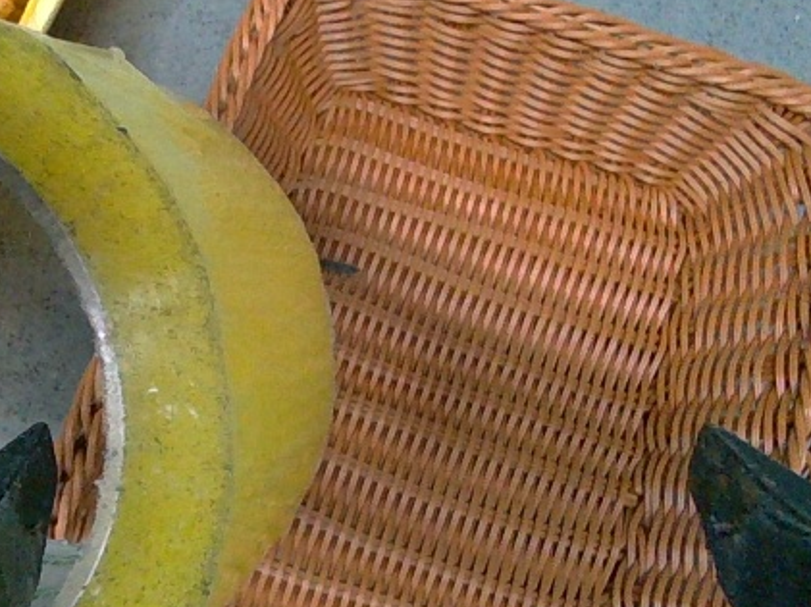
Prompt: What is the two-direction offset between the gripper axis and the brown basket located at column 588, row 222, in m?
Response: 0.116 m right, then 0.075 m down

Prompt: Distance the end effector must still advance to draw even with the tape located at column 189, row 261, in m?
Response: 0.005 m

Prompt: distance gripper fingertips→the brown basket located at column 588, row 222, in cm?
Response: 25.7 cm

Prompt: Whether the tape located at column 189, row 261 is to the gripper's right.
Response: no

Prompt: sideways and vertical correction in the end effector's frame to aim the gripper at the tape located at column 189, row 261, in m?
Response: 0.021 m left, then 0.024 m up

